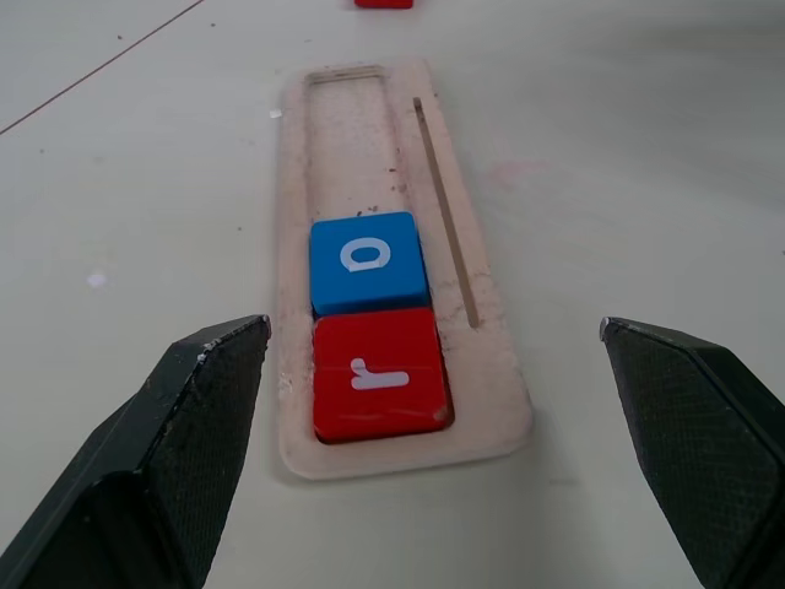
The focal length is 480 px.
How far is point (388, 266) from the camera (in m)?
0.126
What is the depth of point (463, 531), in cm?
9.2
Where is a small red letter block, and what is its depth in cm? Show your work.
Location: (380, 387)
Edge pixels: (314, 381), (442, 367)
Size in the image = sqrt((442 - 314)**2 + (381 - 367)**2) = 129 px
Real size ~ 2.9 cm
Depth = focal length * real size / size in the image = 480 * 2.9 / 129 = 10.8 cm
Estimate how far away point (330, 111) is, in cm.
16.7
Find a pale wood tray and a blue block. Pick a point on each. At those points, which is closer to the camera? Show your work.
Pale wood tray: pixel (366, 146), depth ~ 15.6 cm
Blue block: pixel (366, 258), depth ~ 12.8 cm
Comparison: 12.8 < 15.6
Closer to the camera: blue block
